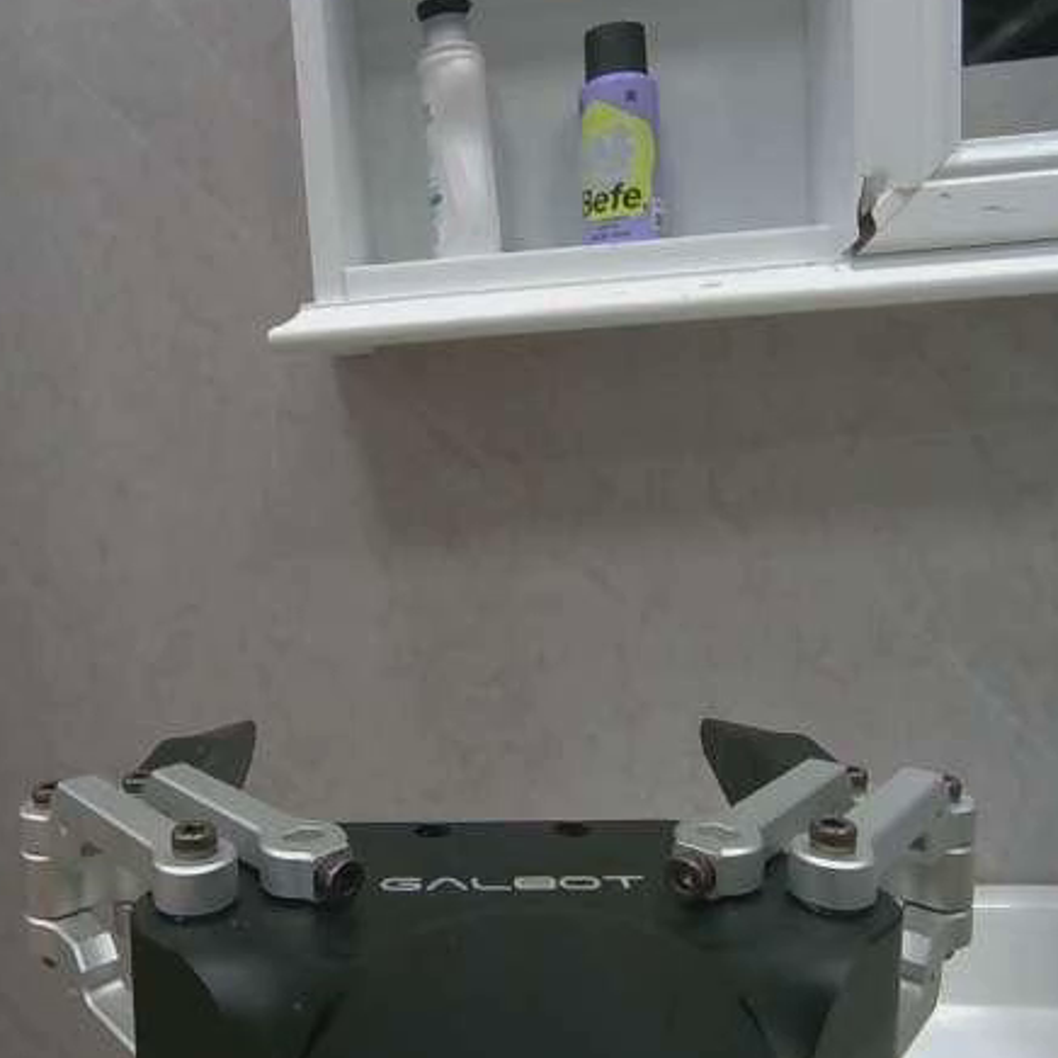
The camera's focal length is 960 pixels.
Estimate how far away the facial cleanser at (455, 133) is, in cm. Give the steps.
True size ≈ 3.7 cm
Edge pixels: (425, 136), (491, 130)
Size in pixels = sqrt((491 - 425)^2 + (136 - 130)^2) = 66 px
Distance = focal length * true size / size in pixels = 960 * 3.7 / 66 = 53.8 cm
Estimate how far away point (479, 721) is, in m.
0.643
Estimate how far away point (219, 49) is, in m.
0.606
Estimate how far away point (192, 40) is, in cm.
60.7
